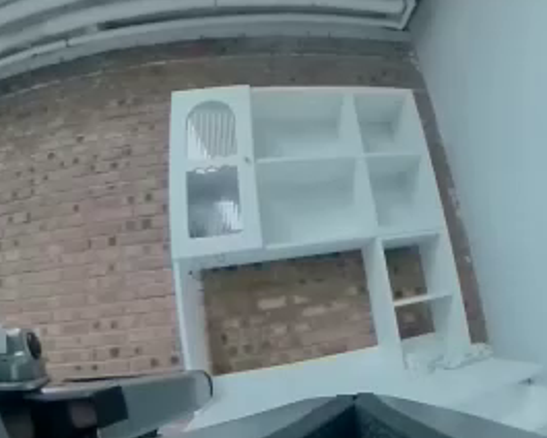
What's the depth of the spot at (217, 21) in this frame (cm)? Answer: I'd estimate 152 centimeters.
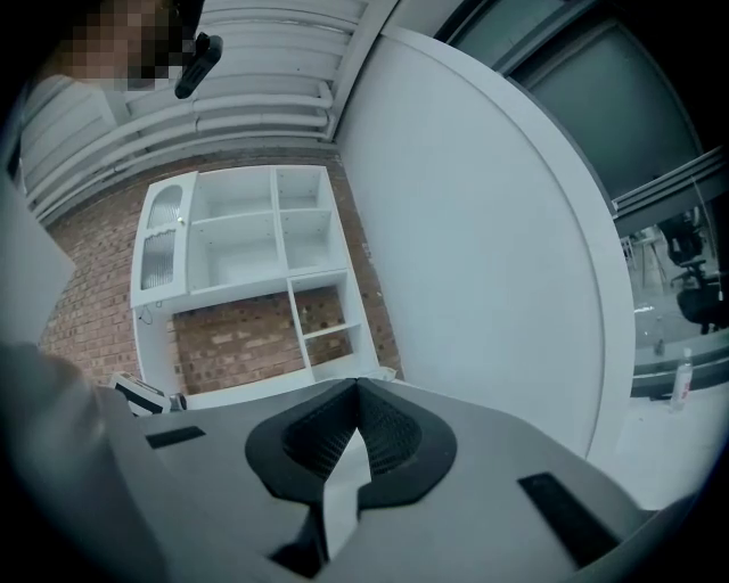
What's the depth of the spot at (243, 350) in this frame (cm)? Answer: I'd estimate 75 centimeters.
